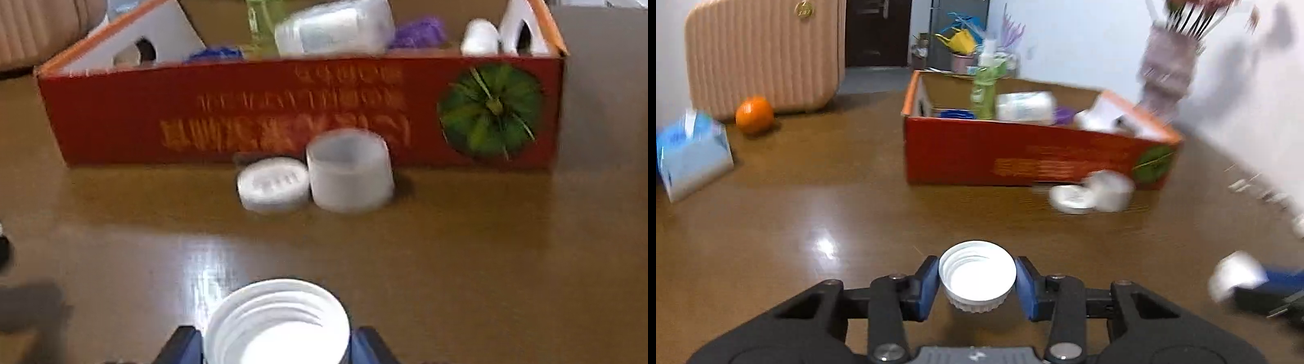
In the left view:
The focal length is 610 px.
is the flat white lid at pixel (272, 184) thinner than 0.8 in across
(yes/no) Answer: No
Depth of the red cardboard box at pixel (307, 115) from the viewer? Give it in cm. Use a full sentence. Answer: The camera is separated from the red cardboard box at pixel (307, 115) by 34.5 cm.
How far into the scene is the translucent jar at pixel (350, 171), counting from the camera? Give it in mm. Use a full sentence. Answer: The camera sees the translucent jar at pixel (350, 171) at a depth of 311 mm.
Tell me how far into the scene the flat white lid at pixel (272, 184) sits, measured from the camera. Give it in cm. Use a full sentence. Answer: The camera is separated from the flat white lid at pixel (272, 184) by 33.7 cm.
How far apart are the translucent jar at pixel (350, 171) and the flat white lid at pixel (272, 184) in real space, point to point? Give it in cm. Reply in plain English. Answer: Straight-line distance, the translucent jar at pixel (350, 171) to the flat white lid at pixel (272, 184): 4.8 cm.
